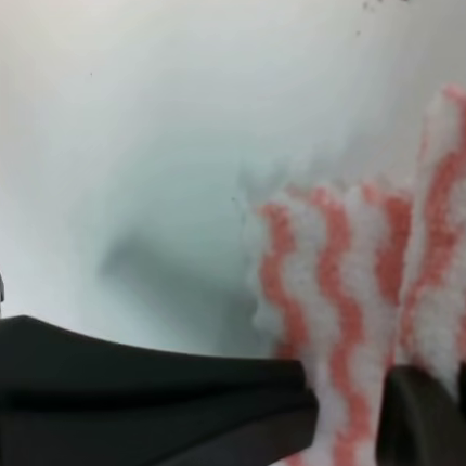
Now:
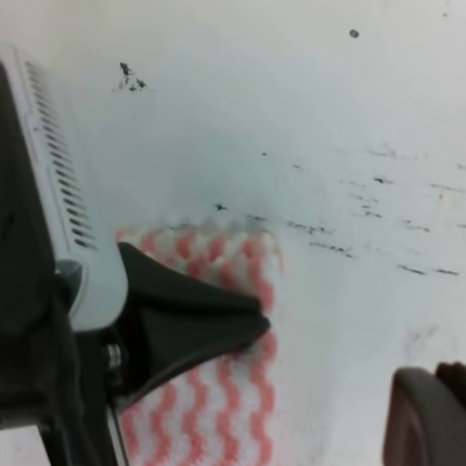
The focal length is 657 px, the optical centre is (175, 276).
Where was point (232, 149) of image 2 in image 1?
out of view
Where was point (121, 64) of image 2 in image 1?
out of view
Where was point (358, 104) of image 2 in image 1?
out of view
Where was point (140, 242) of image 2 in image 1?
[437, 308]
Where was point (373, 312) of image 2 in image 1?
out of view
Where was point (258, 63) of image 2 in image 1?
out of view
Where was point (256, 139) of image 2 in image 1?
out of view
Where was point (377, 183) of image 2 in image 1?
out of view
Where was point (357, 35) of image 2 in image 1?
out of view
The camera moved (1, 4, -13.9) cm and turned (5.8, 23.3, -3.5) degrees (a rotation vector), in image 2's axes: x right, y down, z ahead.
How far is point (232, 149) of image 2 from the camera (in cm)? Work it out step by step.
In image 1: out of view, so can't triangulate
Depth by eye ≈ 29.0 cm
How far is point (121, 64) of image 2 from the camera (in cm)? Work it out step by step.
In image 1: out of view, so can't triangulate
Depth by eye ≈ 30.3 cm
